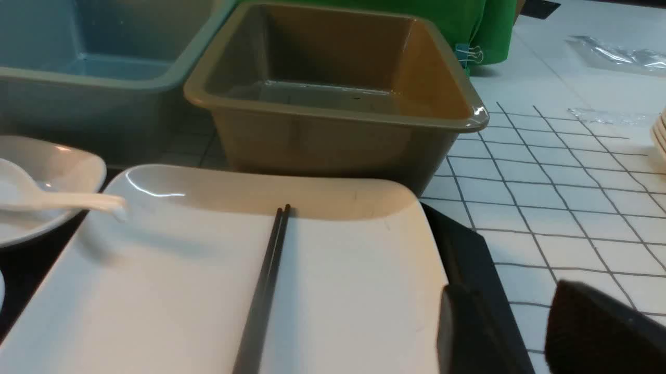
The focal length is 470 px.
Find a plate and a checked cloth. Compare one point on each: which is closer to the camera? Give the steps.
Plate: pixel (182, 291), depth ≈ 29.7 cm
Checked cloth: pixel (572, 208), depth ≈ 43.1 cm
Compare the depths: 29.7 < 43.1
Closer: plate
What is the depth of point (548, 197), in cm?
44.2
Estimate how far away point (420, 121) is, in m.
0.340
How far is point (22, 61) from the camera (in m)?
0.491
